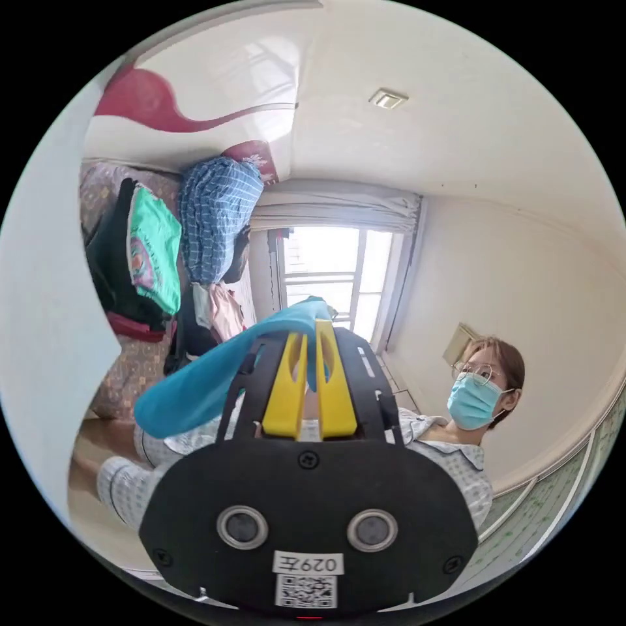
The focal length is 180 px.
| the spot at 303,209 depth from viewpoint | 81 inches. |
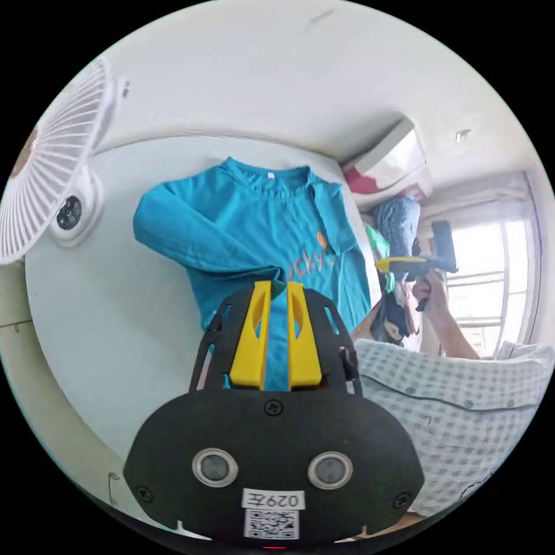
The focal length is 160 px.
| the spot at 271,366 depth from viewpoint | 12 inches. |
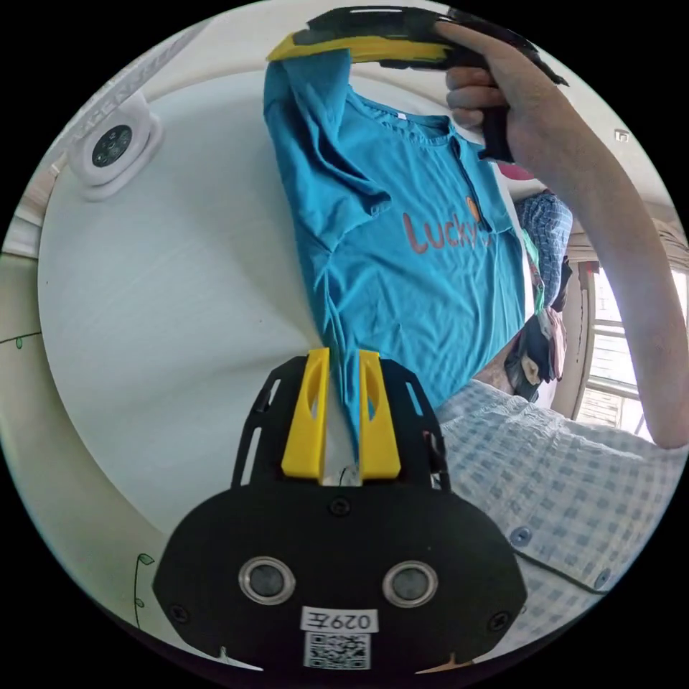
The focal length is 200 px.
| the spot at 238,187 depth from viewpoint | 6 inches. |
